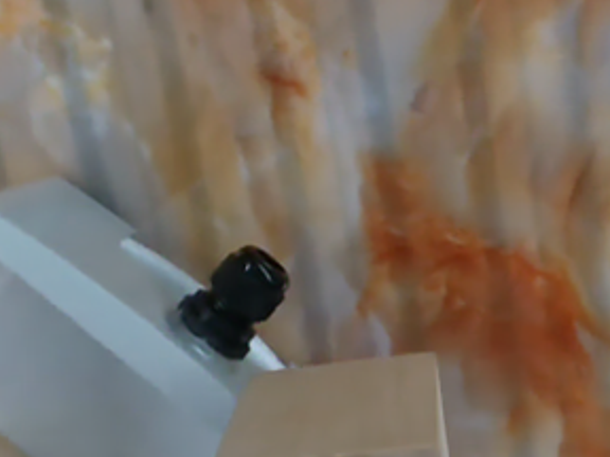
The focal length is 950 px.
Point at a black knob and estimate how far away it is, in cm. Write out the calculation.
Location: (223, 309)
Endpoints: (204, 338), (278, 264)
Apparent size = √((278 - 204)² + (338 - 264)²) = 105 px
Real size ≈ 3.6 cm
Distance = focal length × real size / apparent size = 950 × 3.6 / 105 = 32.6 cm
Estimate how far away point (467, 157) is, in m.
0.40
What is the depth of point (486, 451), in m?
0.42
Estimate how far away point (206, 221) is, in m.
0.40
